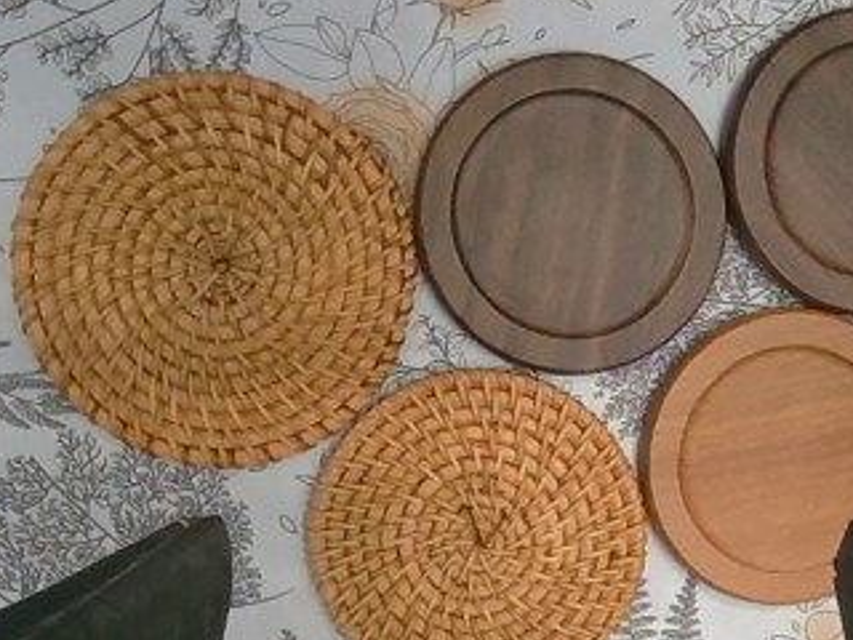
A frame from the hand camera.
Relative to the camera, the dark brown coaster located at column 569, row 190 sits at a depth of 29.6cm.
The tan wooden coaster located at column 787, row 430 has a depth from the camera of 31.5cm.
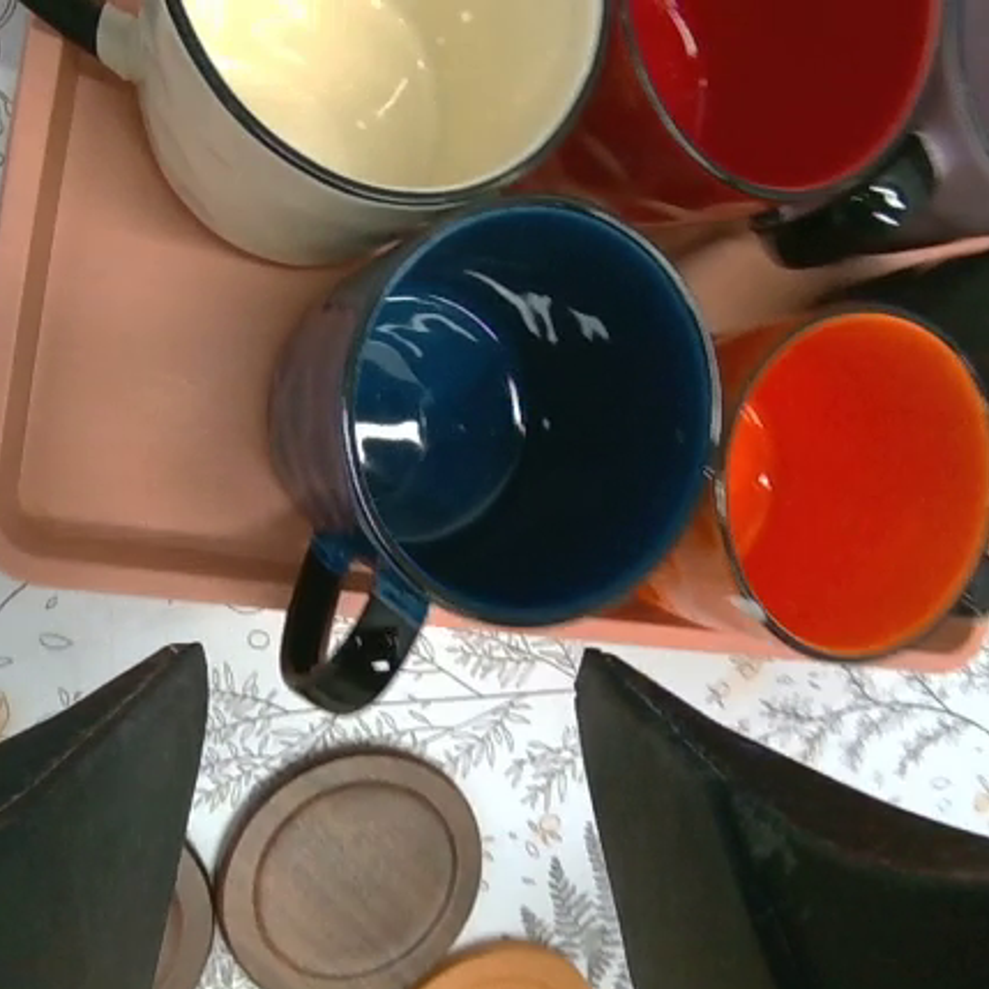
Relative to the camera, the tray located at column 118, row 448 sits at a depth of 24.5cm.
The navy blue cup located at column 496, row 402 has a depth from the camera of 24.5cm.
